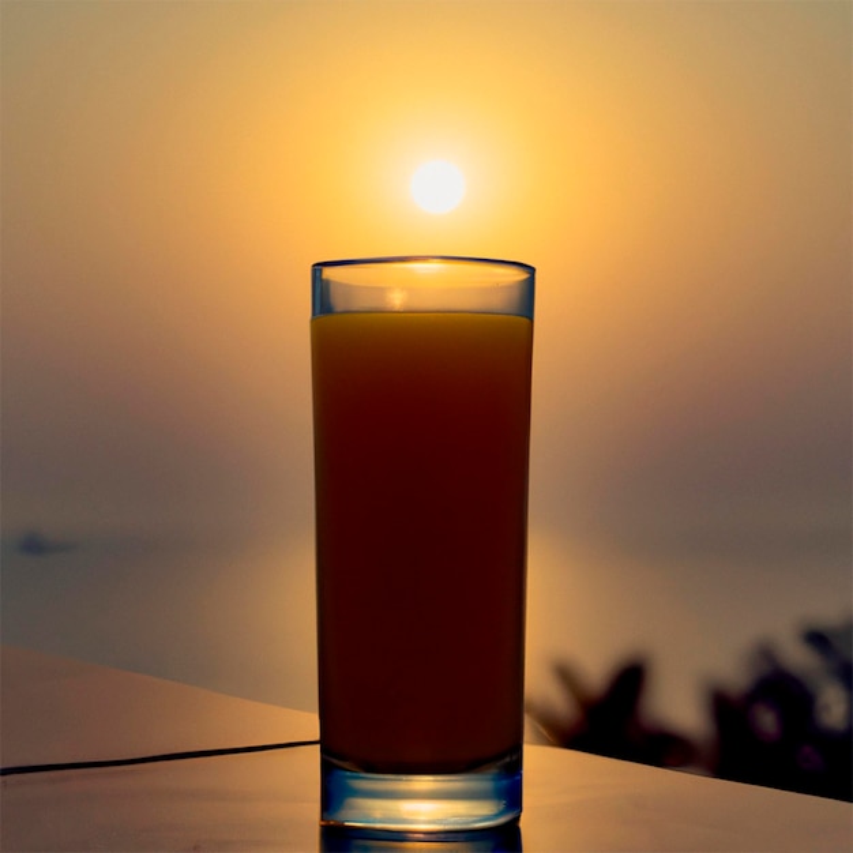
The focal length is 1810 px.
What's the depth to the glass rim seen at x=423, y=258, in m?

Close to 0.490 metres.

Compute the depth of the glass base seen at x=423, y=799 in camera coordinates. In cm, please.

About 49.1 centimetres from the camera.

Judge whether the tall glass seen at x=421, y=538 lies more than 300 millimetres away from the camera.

yes

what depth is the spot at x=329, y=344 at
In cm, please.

50.2 centimetres from the camera.

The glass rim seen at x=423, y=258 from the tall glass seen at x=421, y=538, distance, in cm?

It comes to 7.6 centimetres.

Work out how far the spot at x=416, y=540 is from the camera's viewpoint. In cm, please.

That's 49.1 centimetres.

